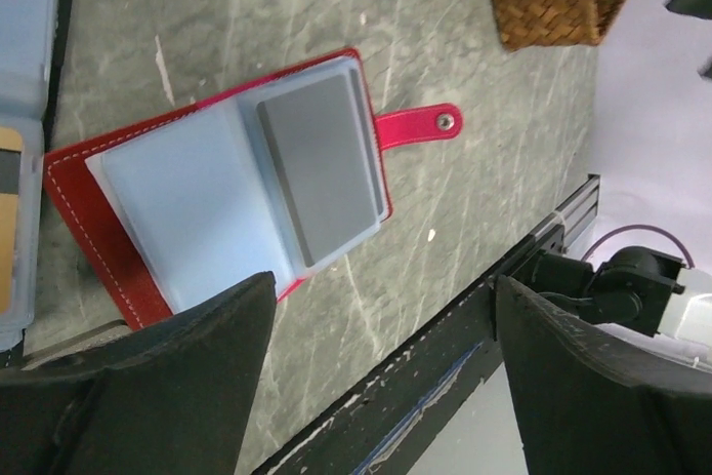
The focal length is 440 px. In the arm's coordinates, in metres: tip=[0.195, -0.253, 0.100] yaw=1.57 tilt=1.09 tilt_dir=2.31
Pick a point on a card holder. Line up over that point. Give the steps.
Card holder: at (293, 149)
Where the gripper would land: (241, 244)
Error right in the picture: about 0.029 m
Error up in the picture: about 0.040 m
Picture right, in the arm's axes = (cos(yaw), sin(yaw)) = (cos(1.57), sin(1.57)) = (0.001, 1.000)
Picture up, in the arm's axes = (-sin(yaw), cos(yaw)) = (-1.000, 0.001)
Move = error right * picture right + error up * picture up = 0.029 * (0.001, 1.000) + 0.040 * (-1.000, 0.001) = (-0.040, 0.029) m
Goal = tip + move = (0.195, -0.253) + (-0.040, 0.029) = (0.155, -0.224) m
Length of the move = sqrt((-0.040)^2 + 0.029^2) = 0.049 m
Already lined up (within 0.02 m)? 0.049 >= 0.02, so no
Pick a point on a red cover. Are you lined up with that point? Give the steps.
Red cover: at (429, 123)
Where the gripper would land: (241, 244)
Error right in the picture: about 0.122 m
Error up in the picture: about 0.051 m
Picture right, in the arm's axes = (cos(yaw), sin(yaw)) = (cos(1.57), sin(1.57)) = (0.001, 1.000)
Picture up, in the arm's axes = (-sin(yaw), cos(yaw)) = (-1.000, 0.001)
Move = error right * picture right + error up * picture up = 0.122 * (0.001, 1.000) + 0.051 * (-1.000, 0.001) = (-0.051, 0.122) m
Goal = tip + move = (0.195, -0.253) + (-0.051, 0.122) = (0.144, -0.131) m
Length of the move = sqrt((-0.051)^2 + 0.122^2) = 0.132 m
Lined up (within 0.02 m)? 0.132 >= 0.02, so no
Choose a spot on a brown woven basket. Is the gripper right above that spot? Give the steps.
Brown woven basket: at (549, 13)
Where the gripper would land: (241, 244)
Error right in the picture: about 0.244 m
Error up in the picture: about 0.132 m
Picture right, in the arm's axes = (cos(yaw), sin(yaw)) = (cos(1.57), sin(1.57)) = (0.001, 1.000)
Picture up, in the arm's axes = (-sin(yaw), cos(yaw)) = (-1.000, 0.001)
Move = error right * picture right + error up * picture up = 0.244 * (0.001, 1.000) + 0.132 * (-1.000, 0.001) = (-0.132, 0.244) m
Goal = tip + move = (0.195, -0.253) + (-0.132, 0.244) = (0.063, -0.009) m
Length of the move = sqrt((-0.132)^2 + 0.244^2) = 0.277 m
Lined up (within 0.02 m)? 0.277 >= 0.02, so no
